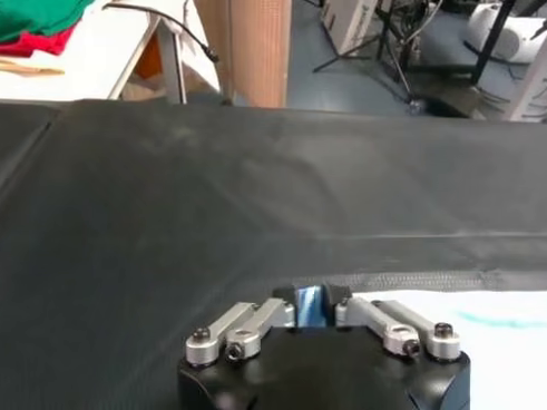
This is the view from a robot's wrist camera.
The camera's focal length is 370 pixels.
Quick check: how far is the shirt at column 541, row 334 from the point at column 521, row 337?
Somewhere around 1.4 centimeters.
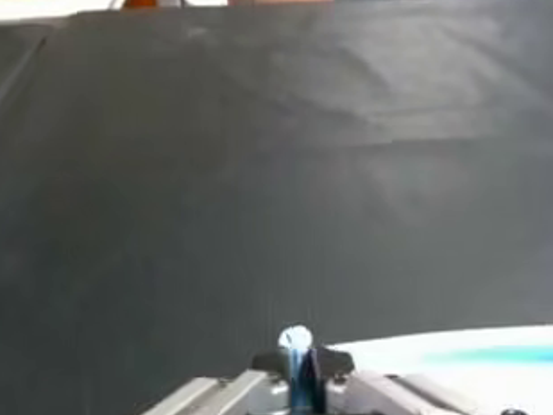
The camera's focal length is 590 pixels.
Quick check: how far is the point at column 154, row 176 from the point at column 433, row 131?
Somewhere around 15.8 centimeters.
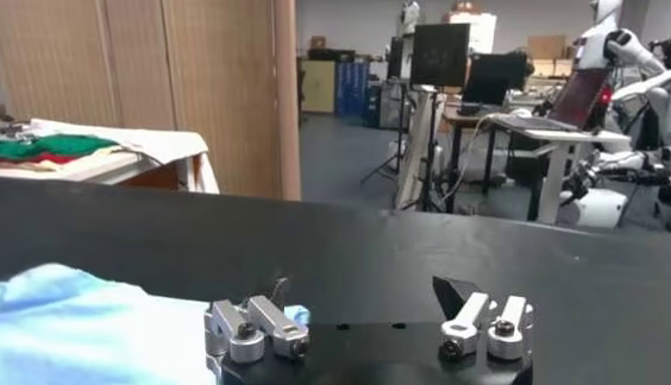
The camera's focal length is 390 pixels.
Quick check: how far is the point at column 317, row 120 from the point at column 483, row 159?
Somewhere around 351.2 centimeters.
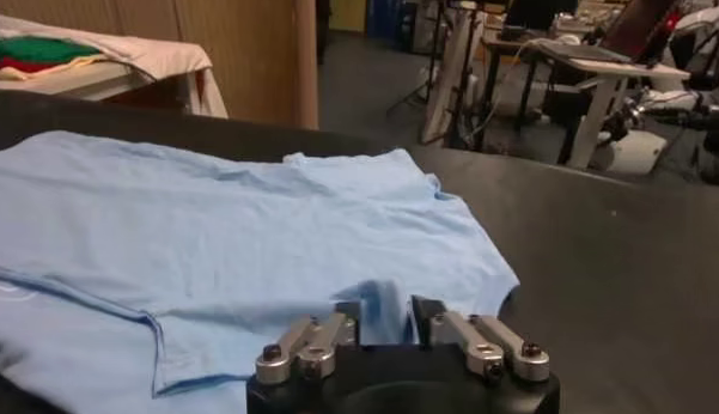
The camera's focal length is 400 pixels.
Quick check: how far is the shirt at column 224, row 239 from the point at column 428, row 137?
Somewhere around 235.4 centimeters.
